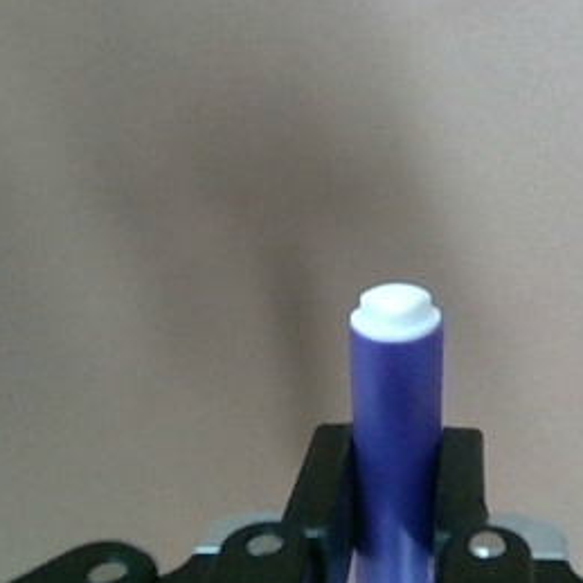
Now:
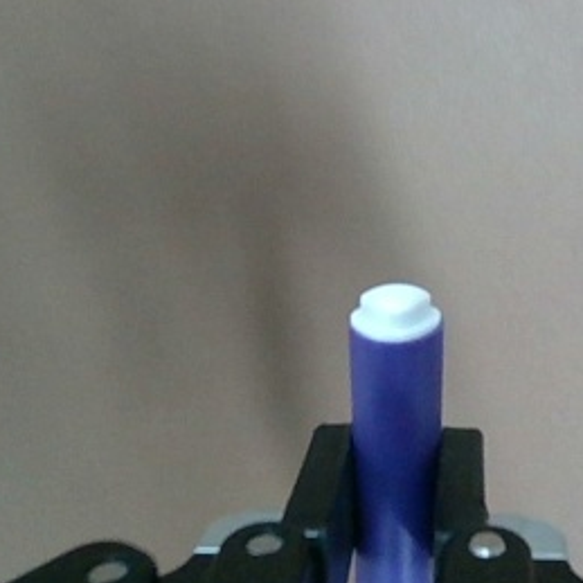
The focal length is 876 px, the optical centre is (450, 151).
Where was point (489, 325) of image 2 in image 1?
out of view
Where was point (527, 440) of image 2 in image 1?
out of view
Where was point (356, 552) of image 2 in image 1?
on the gripper
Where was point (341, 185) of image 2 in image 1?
[427, 248]
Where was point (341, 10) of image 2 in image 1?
[421, 63]
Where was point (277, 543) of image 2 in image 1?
on the gripper
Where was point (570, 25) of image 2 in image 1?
out of view
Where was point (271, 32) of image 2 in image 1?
[348, 91]
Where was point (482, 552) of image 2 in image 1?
on the gripper
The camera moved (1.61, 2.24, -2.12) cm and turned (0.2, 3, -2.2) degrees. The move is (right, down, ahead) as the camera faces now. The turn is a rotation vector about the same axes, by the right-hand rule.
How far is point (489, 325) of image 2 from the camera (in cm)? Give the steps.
Same point in image 1: out of view, so can't triangulate
Depth ≈ 35.2 cm
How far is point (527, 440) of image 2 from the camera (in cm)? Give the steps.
Same point in image 1: out of view, so can't triangulate
Depth ≈ 36.3 cm
